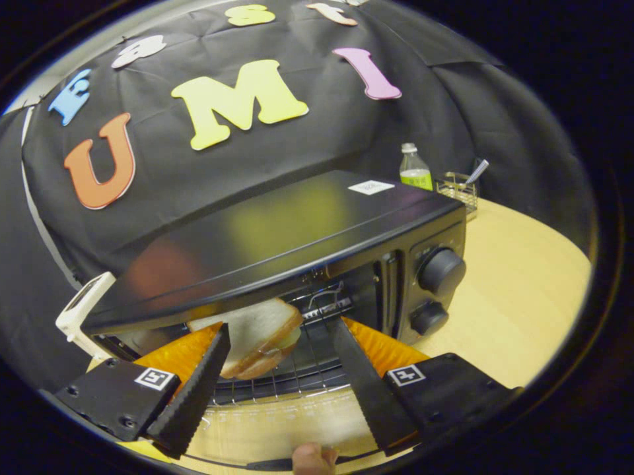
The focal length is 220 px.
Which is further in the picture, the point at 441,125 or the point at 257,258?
the point at 441,125

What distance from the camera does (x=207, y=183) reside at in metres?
0.48

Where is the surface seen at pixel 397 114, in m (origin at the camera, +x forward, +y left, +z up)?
(0.561, -0.285, 0.456)

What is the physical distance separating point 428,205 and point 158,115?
69.0cm

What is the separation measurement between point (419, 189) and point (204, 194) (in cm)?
50.3

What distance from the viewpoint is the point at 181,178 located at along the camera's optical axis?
46.0 centimetres

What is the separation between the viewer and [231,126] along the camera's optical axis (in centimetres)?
46.7

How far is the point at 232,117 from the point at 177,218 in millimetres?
346

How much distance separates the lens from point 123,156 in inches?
15.11

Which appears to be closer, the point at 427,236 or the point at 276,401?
the point at 427,236

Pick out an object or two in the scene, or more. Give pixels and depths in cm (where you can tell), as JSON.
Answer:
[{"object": "wooden table", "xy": [513, 297]}, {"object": "wire basket", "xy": [460, 188]}, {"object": "small bottle", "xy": [415, 168], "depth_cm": 33.7}, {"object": "wire rack", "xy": [288, 379]}, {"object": "black toaster oven", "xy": [282, 231]}]

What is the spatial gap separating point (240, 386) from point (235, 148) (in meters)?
0.57

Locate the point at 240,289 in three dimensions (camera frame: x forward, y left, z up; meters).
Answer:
(0.089, 0.034, -0.027)

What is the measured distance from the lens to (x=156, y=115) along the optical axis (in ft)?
1.28

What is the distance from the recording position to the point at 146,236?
46.3cm

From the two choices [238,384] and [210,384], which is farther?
[238,384]

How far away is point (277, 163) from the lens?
0.52 meters

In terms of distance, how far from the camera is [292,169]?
0.53 m
